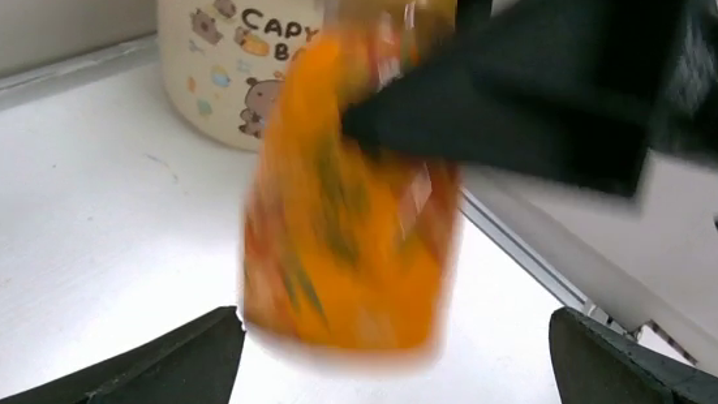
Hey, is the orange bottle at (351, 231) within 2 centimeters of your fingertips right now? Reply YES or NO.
NO
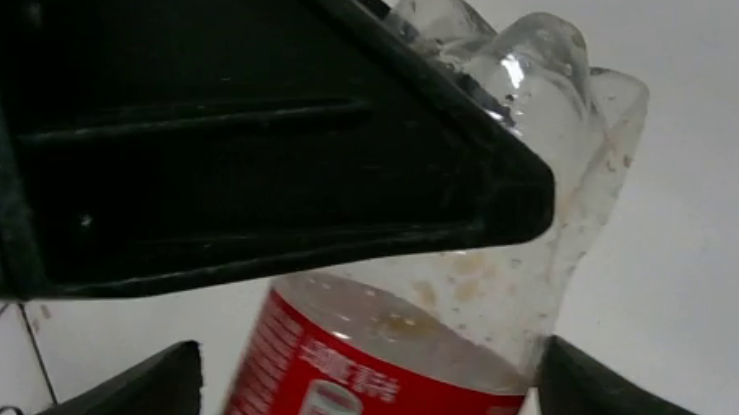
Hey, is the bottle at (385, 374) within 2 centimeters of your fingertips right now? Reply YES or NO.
NO
